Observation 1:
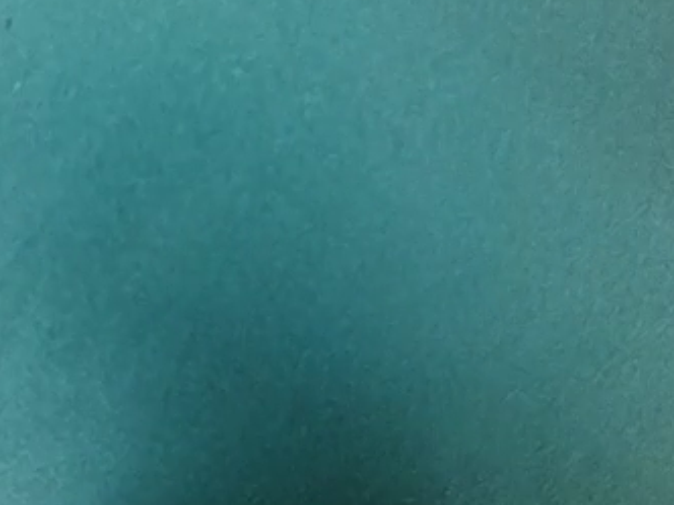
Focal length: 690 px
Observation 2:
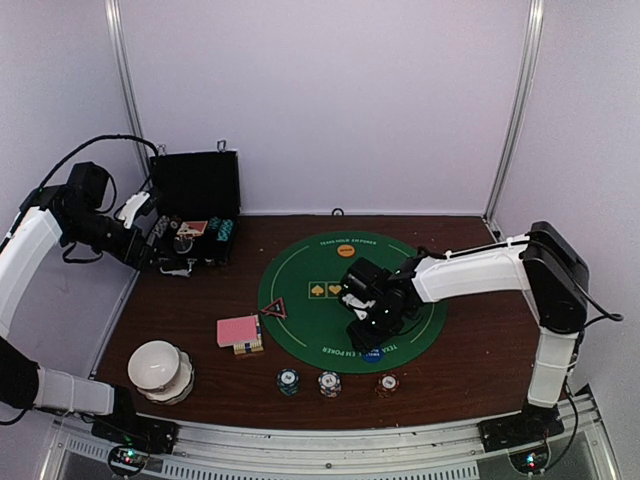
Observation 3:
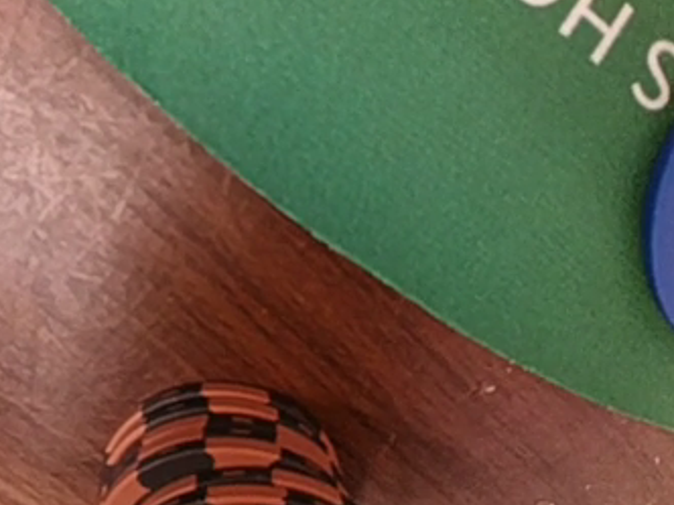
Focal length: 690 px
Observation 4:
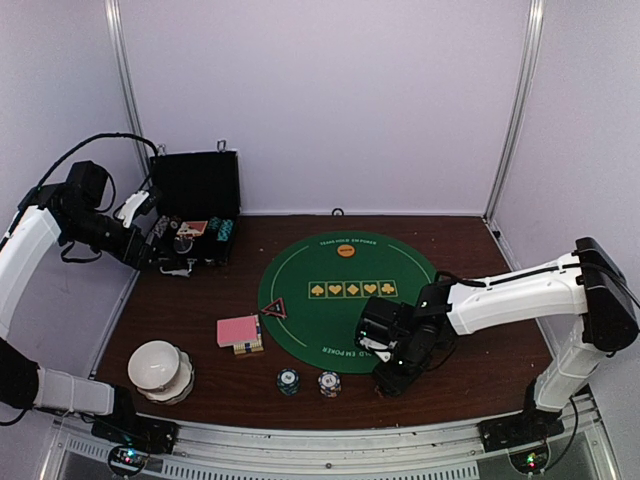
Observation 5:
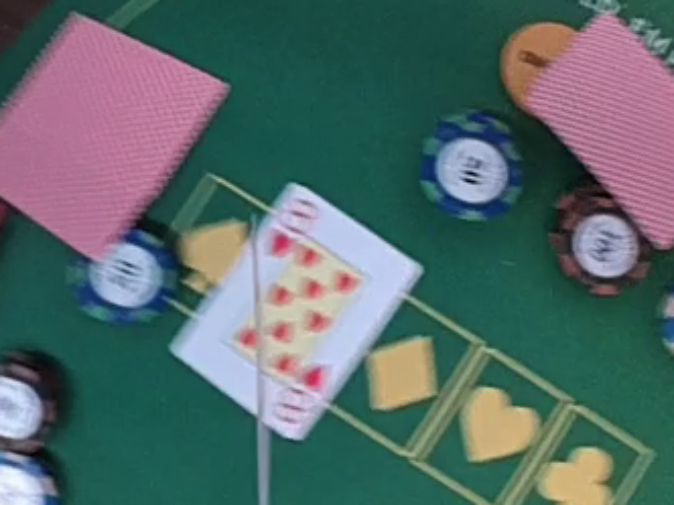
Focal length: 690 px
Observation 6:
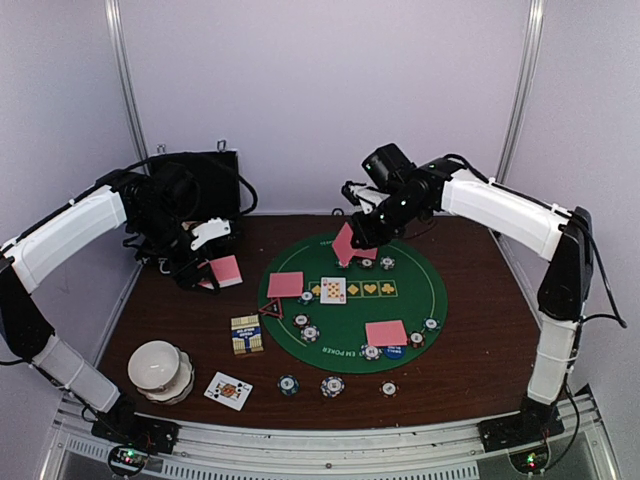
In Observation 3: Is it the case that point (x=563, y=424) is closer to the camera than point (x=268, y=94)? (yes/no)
No.
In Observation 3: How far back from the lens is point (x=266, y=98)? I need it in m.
0.088
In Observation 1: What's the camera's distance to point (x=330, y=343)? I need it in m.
0.089
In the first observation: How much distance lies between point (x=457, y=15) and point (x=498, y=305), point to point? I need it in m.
0.038
